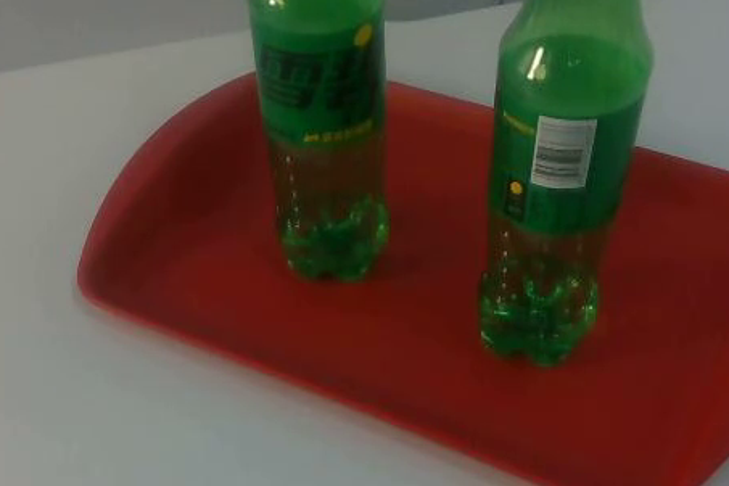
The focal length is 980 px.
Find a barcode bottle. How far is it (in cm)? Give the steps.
Location: (556, 182)
Opposite edges: (491, 167), (624, 179)
Span in pixels = √((624 - 491)² + (179 - 167)²) = 134 px
Real span ≈ 5.7 cm
Distance from the camera = focal length · real span / span in pixels = 980 · 5.7 / 134 = 41.7 cm
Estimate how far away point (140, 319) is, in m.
0.53
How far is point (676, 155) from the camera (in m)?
0.62
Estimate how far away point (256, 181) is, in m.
0.62
